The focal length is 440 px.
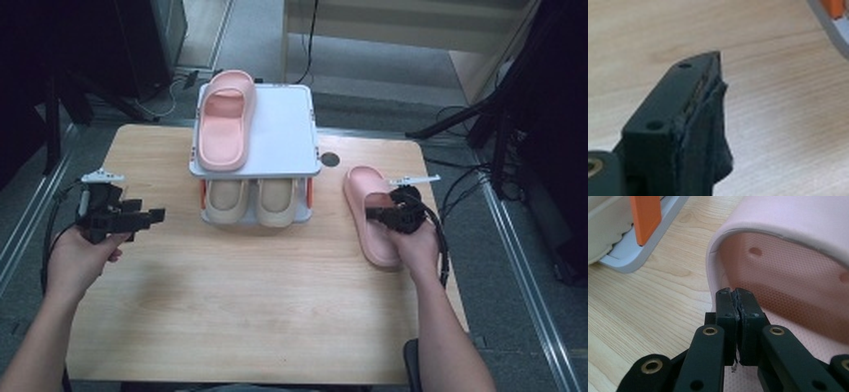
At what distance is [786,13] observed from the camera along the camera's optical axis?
24.2 centimetres

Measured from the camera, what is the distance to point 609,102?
0.217m

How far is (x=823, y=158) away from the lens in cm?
20.8

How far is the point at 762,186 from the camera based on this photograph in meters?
0.202

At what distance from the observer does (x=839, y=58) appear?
0.231 meters

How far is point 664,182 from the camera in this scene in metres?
0.075

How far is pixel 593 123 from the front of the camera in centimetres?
21.3

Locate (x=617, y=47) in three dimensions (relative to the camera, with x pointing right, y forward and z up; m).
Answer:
(-0.048, 0.229, 0.025)

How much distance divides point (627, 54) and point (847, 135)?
0.381 ft

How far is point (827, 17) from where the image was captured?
230mm

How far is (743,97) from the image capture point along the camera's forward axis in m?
0.220

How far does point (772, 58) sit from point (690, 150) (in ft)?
0.514

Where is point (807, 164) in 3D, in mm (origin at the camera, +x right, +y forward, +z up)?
(42, 207, -31)

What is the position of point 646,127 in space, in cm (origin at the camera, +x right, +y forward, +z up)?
(-1.1, 7.6, -0.5)

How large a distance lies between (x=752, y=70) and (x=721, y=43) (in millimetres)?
22
